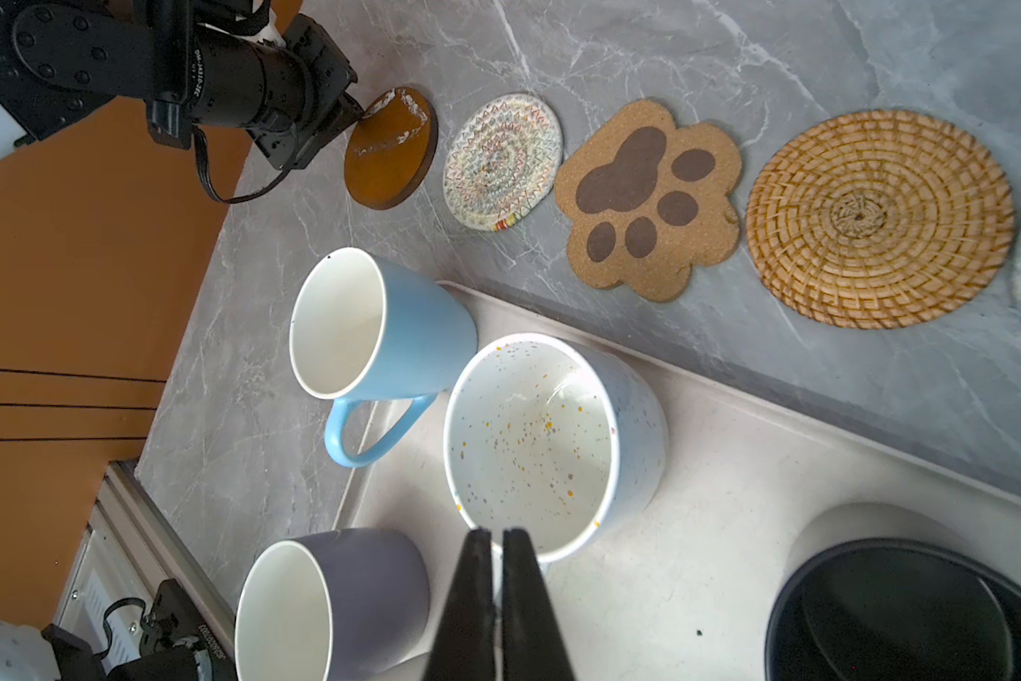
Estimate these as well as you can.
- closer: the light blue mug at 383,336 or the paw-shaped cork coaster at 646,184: light blue mug
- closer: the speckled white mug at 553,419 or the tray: tray
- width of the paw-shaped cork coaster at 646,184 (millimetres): 110
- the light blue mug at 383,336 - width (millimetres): 110
